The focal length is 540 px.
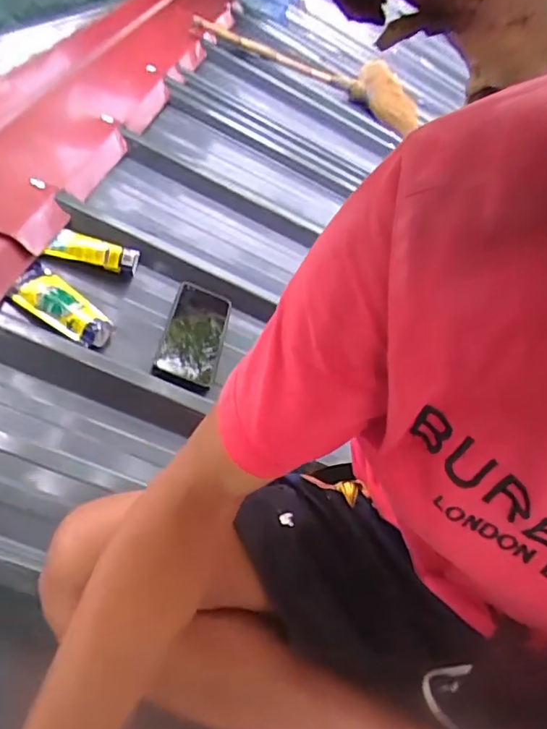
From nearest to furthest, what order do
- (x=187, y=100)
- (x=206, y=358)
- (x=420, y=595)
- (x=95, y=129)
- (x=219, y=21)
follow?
(x=420, y=595), (x=206, y=358), (x=95, y=129), (x=187, y=100), (x=219, y=21)

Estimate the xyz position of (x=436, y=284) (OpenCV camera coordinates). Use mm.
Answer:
(68, -33, 223)

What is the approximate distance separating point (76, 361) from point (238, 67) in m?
1.10

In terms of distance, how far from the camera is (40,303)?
0.66m

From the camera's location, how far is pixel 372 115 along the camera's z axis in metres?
1.55

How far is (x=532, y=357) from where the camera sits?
9.75 inches

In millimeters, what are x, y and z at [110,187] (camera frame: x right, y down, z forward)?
(-258, -280, 856)

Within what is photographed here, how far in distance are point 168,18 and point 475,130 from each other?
1.52 meters

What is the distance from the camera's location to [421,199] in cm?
21.7

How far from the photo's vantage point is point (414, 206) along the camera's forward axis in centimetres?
21.8

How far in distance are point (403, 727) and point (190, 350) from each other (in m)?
0.48

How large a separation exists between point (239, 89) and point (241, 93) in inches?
0.76

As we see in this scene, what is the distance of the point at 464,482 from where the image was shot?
32.8cm

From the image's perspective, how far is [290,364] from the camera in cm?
29.3

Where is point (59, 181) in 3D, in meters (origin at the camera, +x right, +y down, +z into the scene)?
(-0.377, -0.323, 0.957)

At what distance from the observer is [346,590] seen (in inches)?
21.32

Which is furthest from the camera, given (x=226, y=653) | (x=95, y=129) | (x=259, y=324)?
(x=95, y=129)

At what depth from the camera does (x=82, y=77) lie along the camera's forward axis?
1.32m

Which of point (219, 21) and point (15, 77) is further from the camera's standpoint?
point (219, 21)

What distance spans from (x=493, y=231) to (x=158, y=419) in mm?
496

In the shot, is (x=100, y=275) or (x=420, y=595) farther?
(x=100, y=275)

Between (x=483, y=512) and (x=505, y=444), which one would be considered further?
(x=483, y=512)

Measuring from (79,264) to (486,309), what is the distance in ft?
2.04
